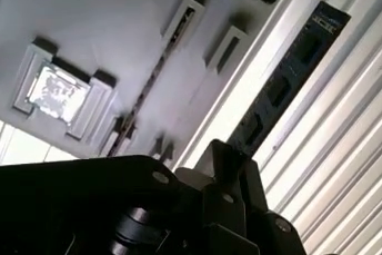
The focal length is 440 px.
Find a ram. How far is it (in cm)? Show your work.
Pixel: (297, 69)
Endpoints: (240, 148), (335, 9)
Size in pixels = sqrt((335 - 240)^2 + (148 - 9)^2) = 168 px
Actual size: about 5.4 cm
Depth = focal length * actual size / size in pixels = 440 * 5.4 / 168 = 14.1 cm
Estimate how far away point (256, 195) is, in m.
0.134
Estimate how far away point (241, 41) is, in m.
0.299
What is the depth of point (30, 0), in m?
0.300
